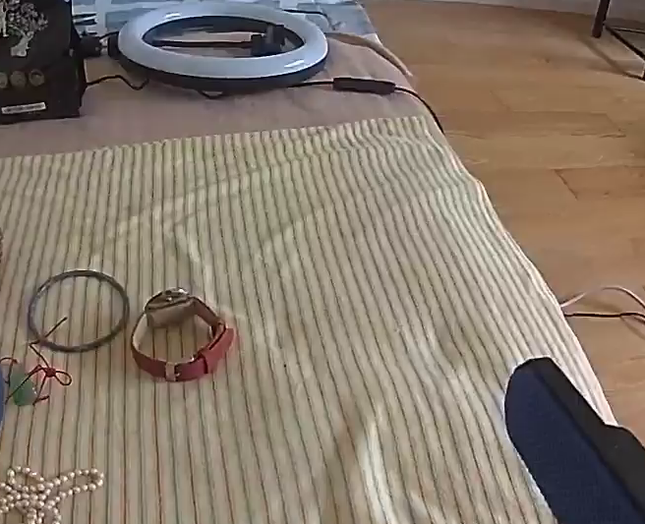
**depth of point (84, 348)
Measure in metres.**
about 0.364 metres

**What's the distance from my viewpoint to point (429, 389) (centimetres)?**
about 37.6 centimetres

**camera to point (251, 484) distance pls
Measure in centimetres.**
about 31.8 centimetres

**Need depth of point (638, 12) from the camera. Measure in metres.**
about 1.925 metres

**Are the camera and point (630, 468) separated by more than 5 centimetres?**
yes

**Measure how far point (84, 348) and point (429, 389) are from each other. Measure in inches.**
about 8.7 inches

